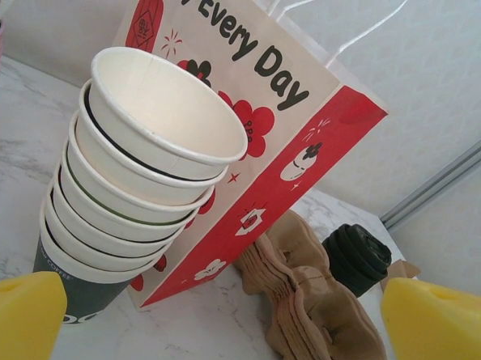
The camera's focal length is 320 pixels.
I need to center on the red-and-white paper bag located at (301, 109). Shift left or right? right
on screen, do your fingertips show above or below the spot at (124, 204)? below
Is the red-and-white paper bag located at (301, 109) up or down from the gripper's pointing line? up
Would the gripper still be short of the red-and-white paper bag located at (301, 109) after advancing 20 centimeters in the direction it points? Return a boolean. false
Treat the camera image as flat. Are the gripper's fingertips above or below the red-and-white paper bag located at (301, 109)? below
